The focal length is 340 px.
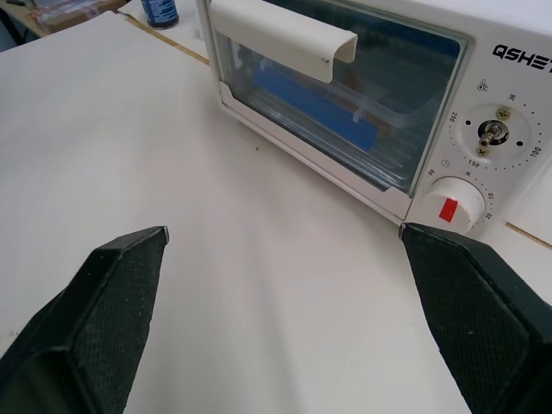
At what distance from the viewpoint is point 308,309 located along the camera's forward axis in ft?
0.901

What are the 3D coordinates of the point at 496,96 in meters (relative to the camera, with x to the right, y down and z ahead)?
(0.121, -0.058, 0.180)

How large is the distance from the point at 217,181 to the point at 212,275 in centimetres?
11.4

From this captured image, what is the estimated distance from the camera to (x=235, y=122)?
440 millimetres

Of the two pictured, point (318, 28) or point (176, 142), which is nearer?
point (318, 28)

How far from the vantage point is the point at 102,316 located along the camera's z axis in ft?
0.208

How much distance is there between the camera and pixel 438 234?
0.282 ft

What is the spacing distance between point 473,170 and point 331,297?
141 mm

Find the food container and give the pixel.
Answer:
(320, 109)

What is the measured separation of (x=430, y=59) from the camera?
0.658ft

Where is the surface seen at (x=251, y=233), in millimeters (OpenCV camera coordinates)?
(-17, 27, 328)

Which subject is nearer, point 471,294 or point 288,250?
point 471,294

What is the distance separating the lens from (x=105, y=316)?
65mm

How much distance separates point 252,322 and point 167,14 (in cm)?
56.9

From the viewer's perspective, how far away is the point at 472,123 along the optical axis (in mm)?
198

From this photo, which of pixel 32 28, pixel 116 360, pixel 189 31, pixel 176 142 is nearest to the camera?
pixel 116 360

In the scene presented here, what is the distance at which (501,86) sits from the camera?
17.5cm

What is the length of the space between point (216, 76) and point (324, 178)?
16.5cm
